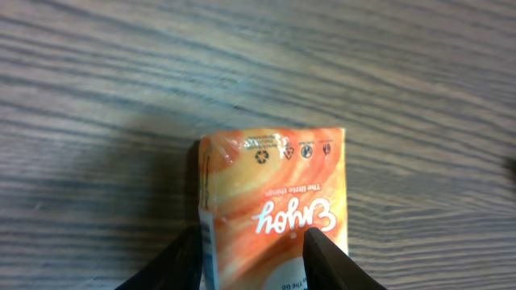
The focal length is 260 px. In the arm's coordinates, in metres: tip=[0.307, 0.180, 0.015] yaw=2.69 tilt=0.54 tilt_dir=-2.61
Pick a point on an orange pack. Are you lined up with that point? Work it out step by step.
Orange pack: at (278, 201)
Going straight down, the gripper lands at: (255, 240)
Gap right in the picture: about 0.005 m
Gap up in the picture: about 0.016 m
Picture right, in the arm's axes = (cos(yaw), sin(yaw)) = (cos(2.69), sin(2.69)) = (-0.900, 0.436)
Picture up, in the arm's axes = (-sin(yaw), cos(yaw)) = (-0.436, -0.900)
Move = gap right * picture right + gap up * picture up = 0.005 * (-0.900, 0.436) + 0.016 * (-0.436, -0.900) = (-0.011, -0.012) m
Goal = tip + move = (0.307, 0.180) + (-0.011, -0.012) = (0.296, 0.168) m
Length of the move = sqrt((-0.011)^2 + (-0.012)^2) = 0.016 m
Lined up (within 0.02 m)? 0.016 < 0.02, so yes
